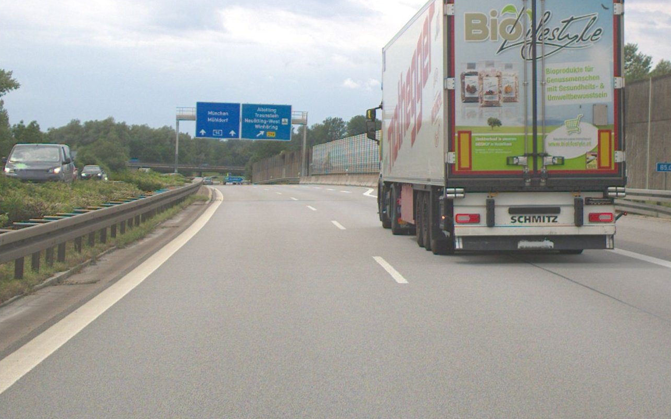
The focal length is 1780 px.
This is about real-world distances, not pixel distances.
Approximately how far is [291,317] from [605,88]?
8921 mm

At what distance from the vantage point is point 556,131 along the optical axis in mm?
24403

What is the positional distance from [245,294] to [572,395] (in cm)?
905

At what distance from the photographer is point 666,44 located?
2431 cm

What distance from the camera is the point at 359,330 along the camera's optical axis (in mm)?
15666

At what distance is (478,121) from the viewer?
27.0m

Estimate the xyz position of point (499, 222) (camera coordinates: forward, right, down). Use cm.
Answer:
(2456, 226, 18)

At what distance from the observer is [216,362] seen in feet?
43.9

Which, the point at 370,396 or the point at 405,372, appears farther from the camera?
the point at 405,372

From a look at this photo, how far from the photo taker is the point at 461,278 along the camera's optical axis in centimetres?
2228

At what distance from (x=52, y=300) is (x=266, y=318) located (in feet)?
11.8

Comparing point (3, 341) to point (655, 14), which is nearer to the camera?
point (3, 341)

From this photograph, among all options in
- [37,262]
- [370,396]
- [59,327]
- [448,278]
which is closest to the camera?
[370,396]

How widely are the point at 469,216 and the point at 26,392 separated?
13416 millimetres

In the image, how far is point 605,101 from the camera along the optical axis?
24.4 m

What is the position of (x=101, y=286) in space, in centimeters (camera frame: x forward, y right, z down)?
(2135, -280, 92)

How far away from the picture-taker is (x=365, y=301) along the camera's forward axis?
62.6 ft

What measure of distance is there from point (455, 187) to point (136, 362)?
1404cm

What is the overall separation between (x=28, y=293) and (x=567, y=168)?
8439 millimetres

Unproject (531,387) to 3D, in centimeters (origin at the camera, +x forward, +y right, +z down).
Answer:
(1183, 129, 117)

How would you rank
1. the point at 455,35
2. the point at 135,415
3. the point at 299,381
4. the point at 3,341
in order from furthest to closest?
the point at 455,35
the point at 3,341
the point at 299,381
the point at 135,415

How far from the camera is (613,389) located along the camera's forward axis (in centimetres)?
1172

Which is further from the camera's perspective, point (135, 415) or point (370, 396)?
point (370, 396)
